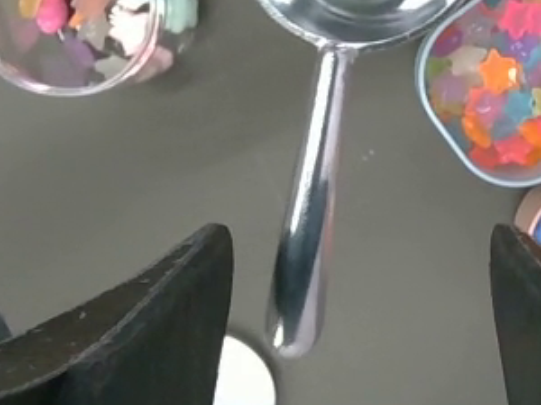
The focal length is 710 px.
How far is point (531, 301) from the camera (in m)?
0.12
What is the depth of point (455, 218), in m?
0.42
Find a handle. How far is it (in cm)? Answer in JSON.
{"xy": [303, 243], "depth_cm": 14.5}
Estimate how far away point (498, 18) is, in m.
0.39
